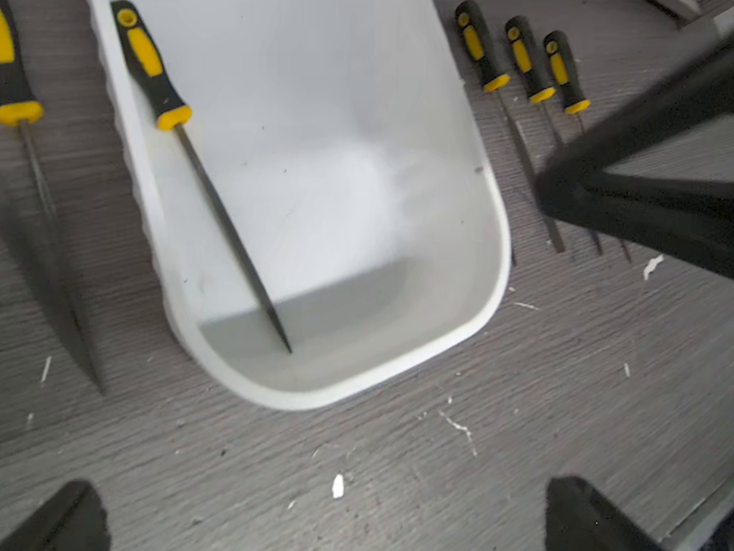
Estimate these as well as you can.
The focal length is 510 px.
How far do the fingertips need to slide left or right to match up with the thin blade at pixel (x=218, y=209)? Should be 1.8 inches to the left.
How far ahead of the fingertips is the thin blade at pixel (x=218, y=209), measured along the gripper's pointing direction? Roughly 6.1 inches.
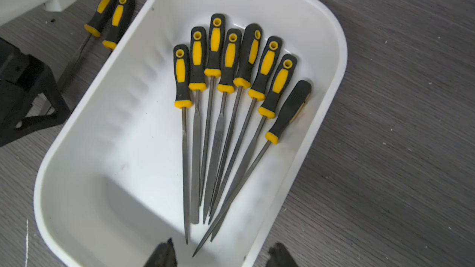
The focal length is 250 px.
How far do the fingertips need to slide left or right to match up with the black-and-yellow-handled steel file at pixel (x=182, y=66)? Should be 1.7 inches to the left.
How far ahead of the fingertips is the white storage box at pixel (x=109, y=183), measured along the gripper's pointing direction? Roughly 4.8 inches.
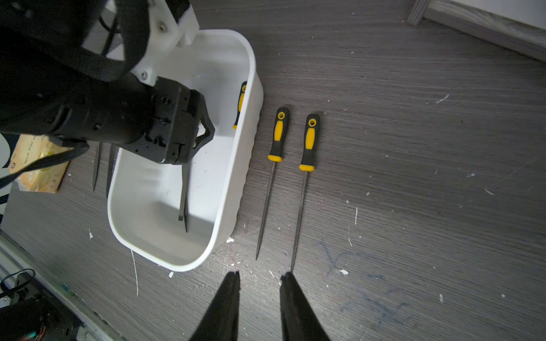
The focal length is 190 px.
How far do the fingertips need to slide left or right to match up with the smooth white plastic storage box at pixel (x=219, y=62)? Should be 2.3 inches to the left.
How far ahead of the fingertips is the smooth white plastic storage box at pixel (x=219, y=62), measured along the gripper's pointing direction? Roughly 8.6 inches.
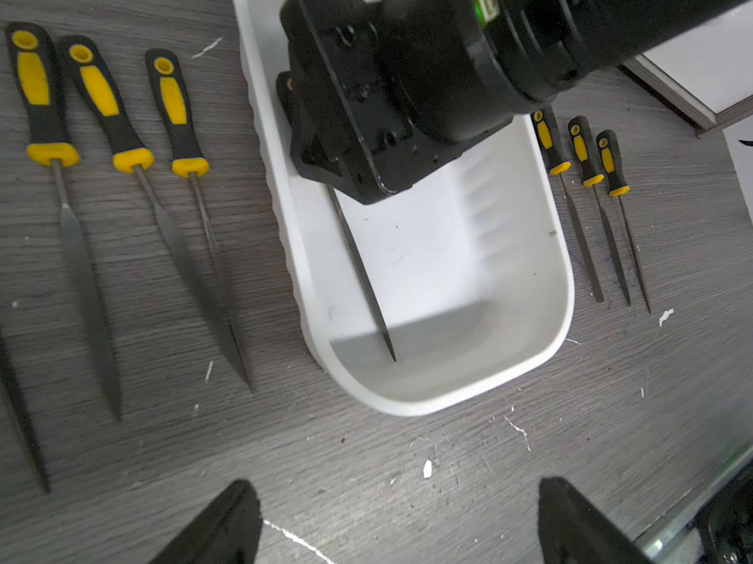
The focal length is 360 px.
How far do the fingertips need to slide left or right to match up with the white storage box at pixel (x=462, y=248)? Should be 2.0 inches to the right.
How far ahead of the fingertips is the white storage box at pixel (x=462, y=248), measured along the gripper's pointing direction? Roughly 7.3 inches.
